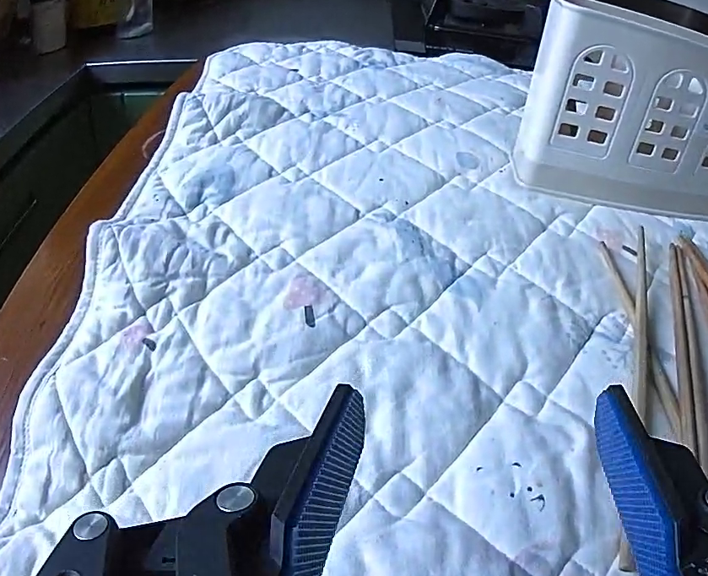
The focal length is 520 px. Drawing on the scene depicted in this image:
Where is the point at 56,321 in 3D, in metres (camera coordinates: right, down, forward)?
(-0.171, 0.020, 0.259)

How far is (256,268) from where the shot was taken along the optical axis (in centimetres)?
28.8

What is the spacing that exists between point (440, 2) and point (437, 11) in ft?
0.067

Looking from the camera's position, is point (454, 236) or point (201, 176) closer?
point (454, 236)

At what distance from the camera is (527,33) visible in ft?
2.543

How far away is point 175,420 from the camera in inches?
8.43

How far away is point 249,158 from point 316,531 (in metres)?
0.331

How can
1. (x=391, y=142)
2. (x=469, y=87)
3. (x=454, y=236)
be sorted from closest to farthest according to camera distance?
(x=454, y=236) < (x=391, y=142) < (x=469, y=87)

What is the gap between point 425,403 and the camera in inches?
8.83

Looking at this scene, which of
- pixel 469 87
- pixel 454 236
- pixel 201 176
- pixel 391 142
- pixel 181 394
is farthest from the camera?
pixel 469 87

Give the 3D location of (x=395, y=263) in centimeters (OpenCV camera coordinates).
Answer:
(2.3, -1.4, 29.5)

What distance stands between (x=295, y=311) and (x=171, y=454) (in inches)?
3.85

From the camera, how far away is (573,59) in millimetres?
298

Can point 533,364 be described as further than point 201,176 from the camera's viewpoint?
No

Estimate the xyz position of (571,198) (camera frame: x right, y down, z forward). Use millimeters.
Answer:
(161, -67, 361)

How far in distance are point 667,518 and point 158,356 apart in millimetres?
226

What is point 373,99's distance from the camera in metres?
0.485

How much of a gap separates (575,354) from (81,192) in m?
0.357

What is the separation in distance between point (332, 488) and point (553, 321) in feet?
0.665

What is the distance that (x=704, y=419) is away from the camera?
203mm

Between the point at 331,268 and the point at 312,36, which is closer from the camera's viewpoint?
the point at 331,268

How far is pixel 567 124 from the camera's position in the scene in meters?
0.329

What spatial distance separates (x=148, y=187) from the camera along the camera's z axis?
13.76 inches
